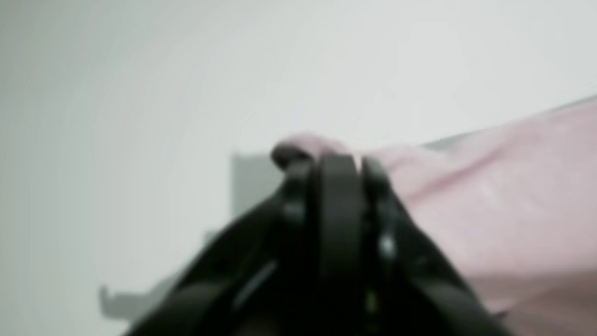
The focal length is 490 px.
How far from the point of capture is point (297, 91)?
26.8 cm

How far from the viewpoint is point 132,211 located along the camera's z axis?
0.914 ft

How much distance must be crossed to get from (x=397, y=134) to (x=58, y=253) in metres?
0.201

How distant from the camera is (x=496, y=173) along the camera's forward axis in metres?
0.208

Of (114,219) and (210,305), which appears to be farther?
(114,219)

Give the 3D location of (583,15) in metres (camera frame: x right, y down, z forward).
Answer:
(0.134, -0.071, 0.231)

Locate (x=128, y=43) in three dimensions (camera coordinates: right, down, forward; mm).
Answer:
(-99, -72, 309)

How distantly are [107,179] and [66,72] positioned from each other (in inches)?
3.02

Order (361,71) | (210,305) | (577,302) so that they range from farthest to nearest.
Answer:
1. (361,71)
2. (577,302)
3. (210,305)

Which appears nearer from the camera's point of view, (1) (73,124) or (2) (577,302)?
(2) (577,302)

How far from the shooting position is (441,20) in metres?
0.253

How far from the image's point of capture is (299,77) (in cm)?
27.0

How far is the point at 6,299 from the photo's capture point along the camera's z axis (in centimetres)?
28.9

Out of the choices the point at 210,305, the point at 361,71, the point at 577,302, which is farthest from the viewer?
the point at 361,71

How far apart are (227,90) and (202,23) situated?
4.5 cm

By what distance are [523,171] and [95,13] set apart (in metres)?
0.264

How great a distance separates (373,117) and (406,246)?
6.58 inches

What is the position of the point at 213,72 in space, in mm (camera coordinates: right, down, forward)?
(-46, -52, 287)

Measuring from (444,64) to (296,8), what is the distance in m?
0.087

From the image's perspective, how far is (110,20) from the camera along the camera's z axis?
31.6 cm

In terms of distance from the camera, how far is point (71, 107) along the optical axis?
30.9cm

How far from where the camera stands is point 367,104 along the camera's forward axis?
0.254 m

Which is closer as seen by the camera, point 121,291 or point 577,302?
point 577,302
